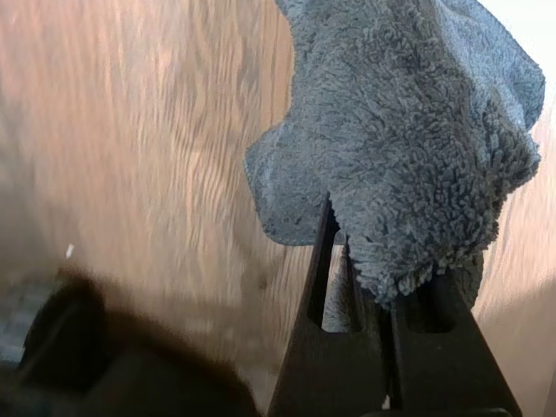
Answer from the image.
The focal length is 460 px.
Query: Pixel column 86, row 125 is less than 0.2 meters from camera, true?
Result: no
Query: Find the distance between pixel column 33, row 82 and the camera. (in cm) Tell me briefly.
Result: The estimated depth of pixel column 33, row 82 from the camera is 43.8 centimeters.
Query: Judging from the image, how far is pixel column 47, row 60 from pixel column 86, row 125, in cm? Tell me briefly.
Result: A string stretched from pixel column 47, row 60 to pixel column 86, row 125 would measure 6.4 centimeters.
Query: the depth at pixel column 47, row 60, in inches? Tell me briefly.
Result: From the viewpoint of this photo, pixel column 47, row 60 is 16.7 inches away.
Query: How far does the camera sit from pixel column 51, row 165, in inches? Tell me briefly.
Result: The distance between the lens and pixel column 51, row 165 is 19.0 inches.
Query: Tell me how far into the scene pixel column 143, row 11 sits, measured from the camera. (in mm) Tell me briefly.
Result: The estimated depth of pixel column 143, row 11 from the camera is 385 millimeters.
